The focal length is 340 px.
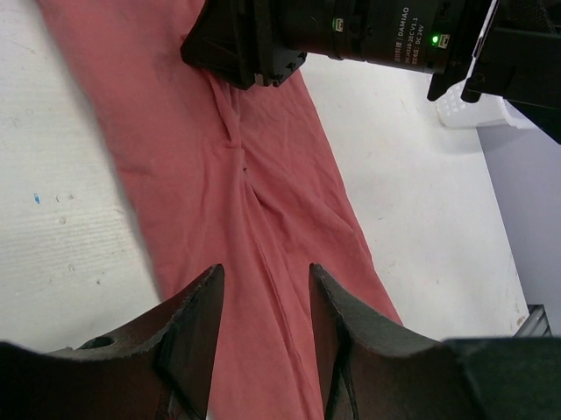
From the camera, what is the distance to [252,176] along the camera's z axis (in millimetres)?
308

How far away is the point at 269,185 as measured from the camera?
31.6 centimetres

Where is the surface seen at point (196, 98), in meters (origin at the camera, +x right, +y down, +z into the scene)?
(-0.075, -0.096, 0.287)

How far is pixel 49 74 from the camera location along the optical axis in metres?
0.225

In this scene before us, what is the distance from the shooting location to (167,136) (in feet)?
0.864

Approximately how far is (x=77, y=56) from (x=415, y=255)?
0.422 meters

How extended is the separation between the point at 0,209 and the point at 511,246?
2.768ft

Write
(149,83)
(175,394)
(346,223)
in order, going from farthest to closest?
(346,223) > (149,83) > (175,394)

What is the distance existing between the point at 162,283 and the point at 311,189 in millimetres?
175

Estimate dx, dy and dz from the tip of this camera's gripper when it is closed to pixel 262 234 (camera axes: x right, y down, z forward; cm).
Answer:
(-1.2, -0.6, 14.8)

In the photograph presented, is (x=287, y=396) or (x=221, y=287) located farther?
(x=287, y=396)

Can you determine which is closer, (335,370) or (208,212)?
(335,370)

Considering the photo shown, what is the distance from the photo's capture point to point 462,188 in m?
0.589

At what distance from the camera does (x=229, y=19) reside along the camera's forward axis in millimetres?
239

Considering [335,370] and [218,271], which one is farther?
[218,271]

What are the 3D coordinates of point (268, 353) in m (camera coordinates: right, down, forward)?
(-0.014, 0.112, 0.270)

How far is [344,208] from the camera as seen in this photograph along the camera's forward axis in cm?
37.5

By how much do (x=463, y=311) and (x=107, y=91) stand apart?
0.529 m

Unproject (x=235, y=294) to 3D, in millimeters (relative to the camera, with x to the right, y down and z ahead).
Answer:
(-40, 64, 266)

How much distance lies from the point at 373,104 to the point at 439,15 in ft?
0.978

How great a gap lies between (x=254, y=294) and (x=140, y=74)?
19.3cm

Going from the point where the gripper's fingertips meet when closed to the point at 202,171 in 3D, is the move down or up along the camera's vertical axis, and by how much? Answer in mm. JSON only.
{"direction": "up", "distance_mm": 58}

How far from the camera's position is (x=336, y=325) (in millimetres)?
84

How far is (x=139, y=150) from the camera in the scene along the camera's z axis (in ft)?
0.814

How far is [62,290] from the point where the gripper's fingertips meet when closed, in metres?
0.143

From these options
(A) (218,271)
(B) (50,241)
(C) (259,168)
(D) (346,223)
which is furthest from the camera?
(D) (346,223)

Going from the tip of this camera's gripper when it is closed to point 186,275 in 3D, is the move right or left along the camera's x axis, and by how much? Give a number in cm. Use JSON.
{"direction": "left", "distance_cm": 6.4}
